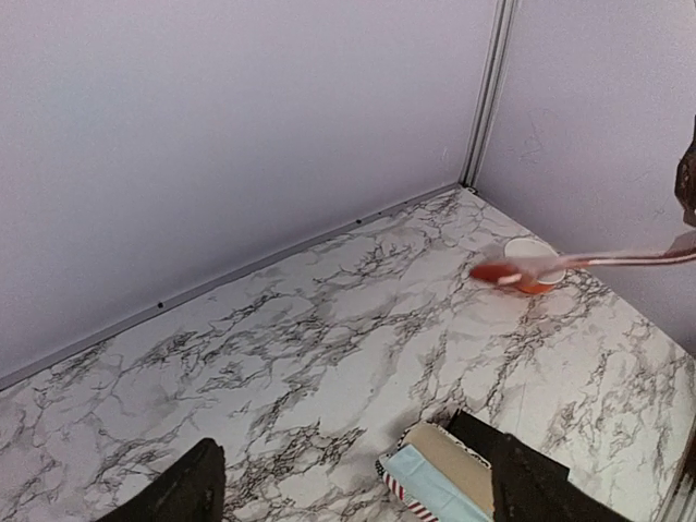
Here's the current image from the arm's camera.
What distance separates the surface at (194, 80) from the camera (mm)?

It's 402 mm away.

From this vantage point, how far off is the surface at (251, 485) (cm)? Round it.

It's roughly 35 cm from the lens.

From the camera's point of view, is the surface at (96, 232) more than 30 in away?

no

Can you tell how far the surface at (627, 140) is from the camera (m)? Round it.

The depth is 0.54 m.

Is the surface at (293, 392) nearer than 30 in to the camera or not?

yes

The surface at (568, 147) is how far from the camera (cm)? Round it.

Somewhere near 66 cm.

